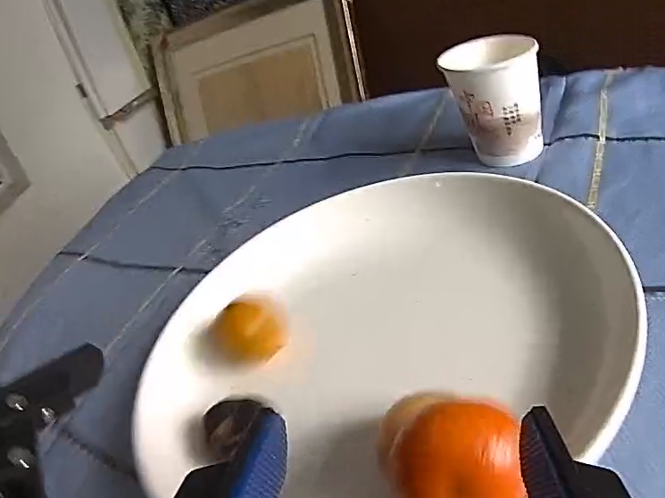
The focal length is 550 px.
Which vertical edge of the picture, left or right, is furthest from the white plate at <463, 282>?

Left

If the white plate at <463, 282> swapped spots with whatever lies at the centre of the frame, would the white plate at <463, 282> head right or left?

Left

